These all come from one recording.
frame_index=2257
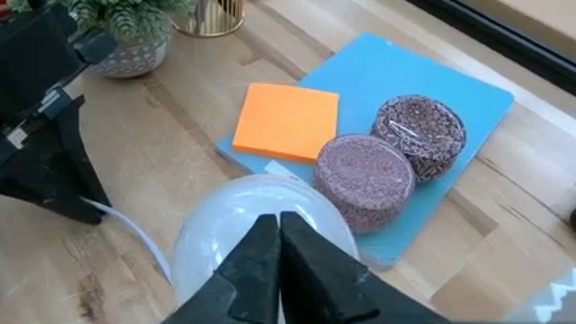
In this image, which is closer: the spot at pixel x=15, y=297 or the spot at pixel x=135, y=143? Should be the spot at pixel x=15, y=297.
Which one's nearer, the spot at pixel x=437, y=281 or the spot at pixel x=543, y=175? I'd say the spot at pixel x=437, y=281.
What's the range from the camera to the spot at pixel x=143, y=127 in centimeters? The spot at pixel x=143, y=127 sits about 33.6 cm away.
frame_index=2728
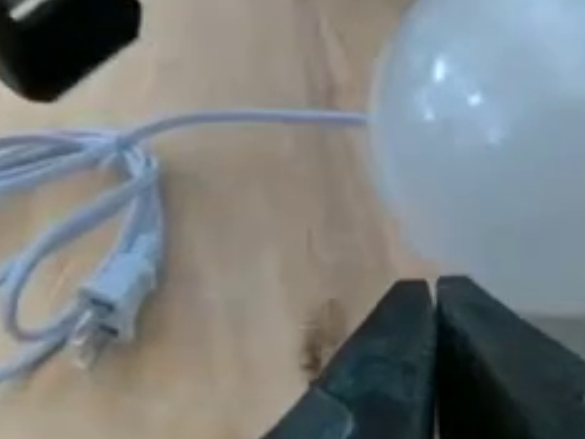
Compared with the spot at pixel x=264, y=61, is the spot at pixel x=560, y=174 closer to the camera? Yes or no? yes
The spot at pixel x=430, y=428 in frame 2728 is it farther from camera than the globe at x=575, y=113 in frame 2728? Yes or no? no
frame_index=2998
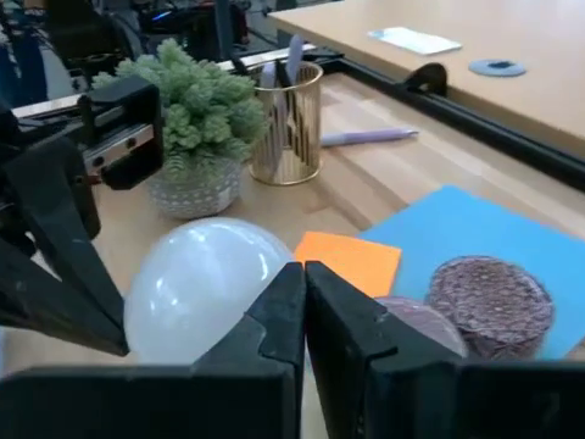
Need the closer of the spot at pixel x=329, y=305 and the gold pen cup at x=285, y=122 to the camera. The spot at pixel x=329, y=305 is closer.
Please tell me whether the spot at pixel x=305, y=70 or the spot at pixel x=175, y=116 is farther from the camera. The spot at pixel x=305, y=70 is the farther one.
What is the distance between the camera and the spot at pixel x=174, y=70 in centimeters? Roughly 29.4 cm from the viewpoint.
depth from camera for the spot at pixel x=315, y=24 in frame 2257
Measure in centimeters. It's about 45.3 cm away.
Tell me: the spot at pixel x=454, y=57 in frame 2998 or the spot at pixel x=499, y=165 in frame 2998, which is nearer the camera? The spot at pixel x=499, y=165 in frame 2998, by the look of it.
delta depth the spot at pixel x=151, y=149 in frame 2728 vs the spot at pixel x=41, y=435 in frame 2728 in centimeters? Approximately 8.1 cm.
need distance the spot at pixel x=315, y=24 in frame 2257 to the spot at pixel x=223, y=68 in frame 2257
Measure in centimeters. About 12.1 cm apart.
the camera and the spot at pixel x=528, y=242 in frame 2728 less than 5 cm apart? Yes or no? no
